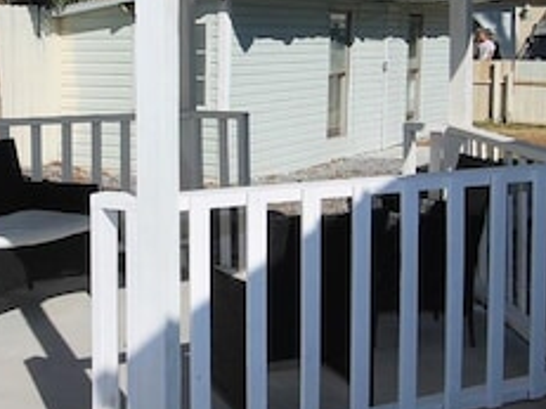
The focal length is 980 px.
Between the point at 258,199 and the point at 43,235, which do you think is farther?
the point at 43,235

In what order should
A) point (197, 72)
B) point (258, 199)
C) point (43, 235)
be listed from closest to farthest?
1. point (258, 199)
2. point (43, 235)
3. point (197, 72)

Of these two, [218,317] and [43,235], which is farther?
[43,235]

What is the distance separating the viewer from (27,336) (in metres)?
4.83

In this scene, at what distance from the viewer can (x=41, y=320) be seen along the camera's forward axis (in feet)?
16.9

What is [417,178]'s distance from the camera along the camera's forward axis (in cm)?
359

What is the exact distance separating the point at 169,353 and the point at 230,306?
0.41 metres

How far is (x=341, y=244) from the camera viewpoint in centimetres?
388

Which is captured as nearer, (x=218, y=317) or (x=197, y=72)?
(x=218, y=317)

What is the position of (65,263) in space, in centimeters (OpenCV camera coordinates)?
(-114, 32, 529)

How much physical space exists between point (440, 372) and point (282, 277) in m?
1.06

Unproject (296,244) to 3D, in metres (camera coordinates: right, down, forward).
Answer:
(0.08, 0.15, 3.75)

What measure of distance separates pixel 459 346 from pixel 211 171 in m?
7.70

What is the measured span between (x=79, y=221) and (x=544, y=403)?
102 inches

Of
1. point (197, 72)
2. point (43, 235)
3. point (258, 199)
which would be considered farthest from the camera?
point (197, 72)

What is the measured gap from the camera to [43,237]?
511 centimetres

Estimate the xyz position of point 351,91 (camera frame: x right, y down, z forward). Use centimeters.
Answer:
(109, -162, 1405)

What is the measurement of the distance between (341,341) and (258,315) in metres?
0.58

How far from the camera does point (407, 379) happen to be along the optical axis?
3608 mm

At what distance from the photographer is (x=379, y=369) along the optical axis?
171 inches

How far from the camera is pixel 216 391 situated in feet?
12.5

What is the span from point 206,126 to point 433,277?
21.3ft

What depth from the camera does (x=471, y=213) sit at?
4.50 m
